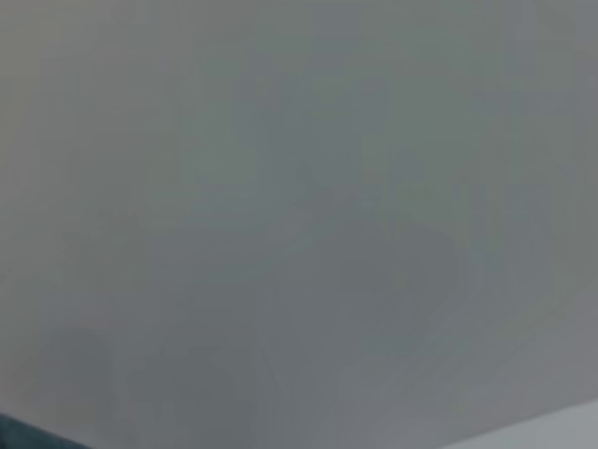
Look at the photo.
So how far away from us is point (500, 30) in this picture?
42.8 cm

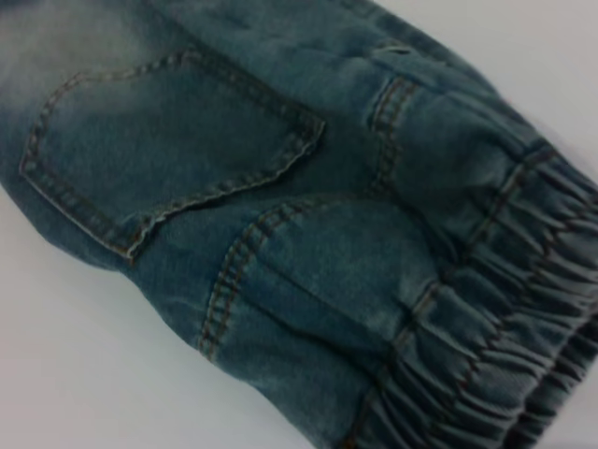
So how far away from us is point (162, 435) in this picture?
25.0 cm

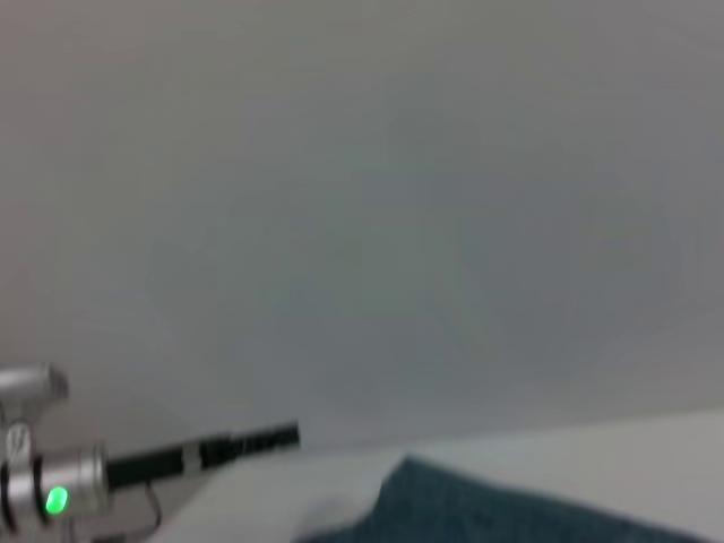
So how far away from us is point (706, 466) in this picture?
48.9 cm

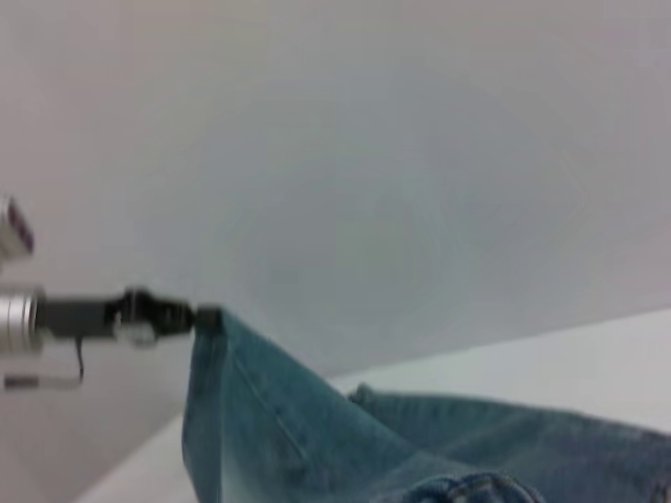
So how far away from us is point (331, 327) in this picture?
68.1 cm

